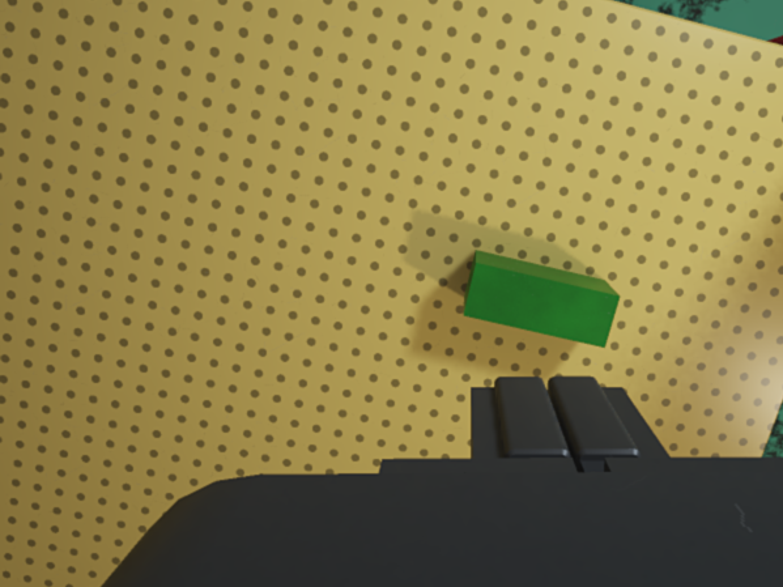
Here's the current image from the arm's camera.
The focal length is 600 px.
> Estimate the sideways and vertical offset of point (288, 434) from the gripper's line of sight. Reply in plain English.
15.2 centimetres to the left and 16.8 centimetres down.
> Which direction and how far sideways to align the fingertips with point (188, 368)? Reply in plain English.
About 22.5 centimetres to the left.
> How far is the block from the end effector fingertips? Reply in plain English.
The block is 29.0 centimetres away.
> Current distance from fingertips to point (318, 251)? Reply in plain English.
Distance is 35.6 centimetres.
